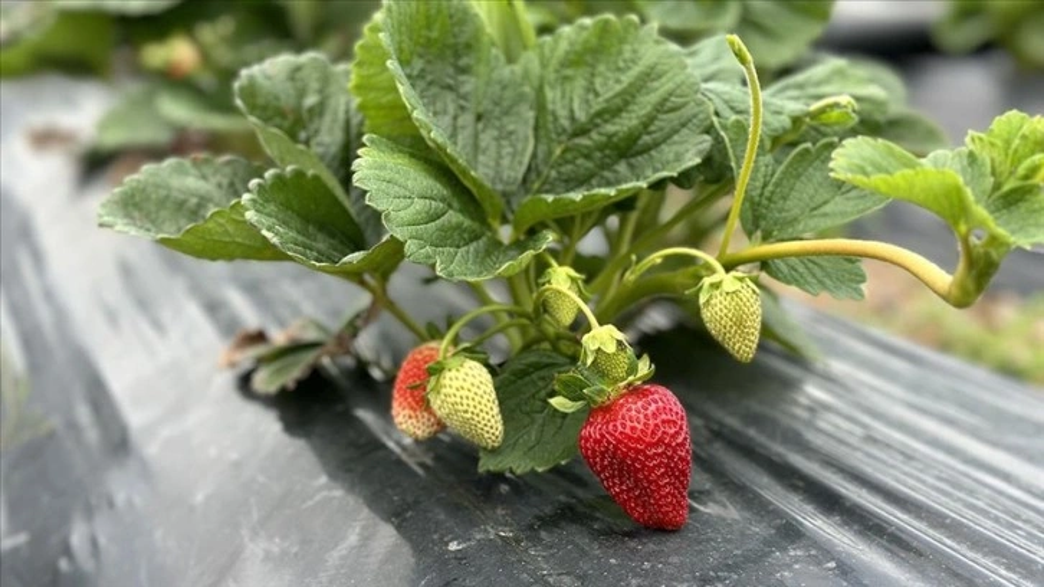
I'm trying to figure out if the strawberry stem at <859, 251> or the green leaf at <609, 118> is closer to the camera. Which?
the strawberry stem
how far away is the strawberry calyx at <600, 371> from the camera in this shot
43.9 centimetres
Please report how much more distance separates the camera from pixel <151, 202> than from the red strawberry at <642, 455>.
6.6 centimetres
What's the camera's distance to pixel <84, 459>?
57.4 centimetres
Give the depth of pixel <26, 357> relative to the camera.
64.5 centimetres
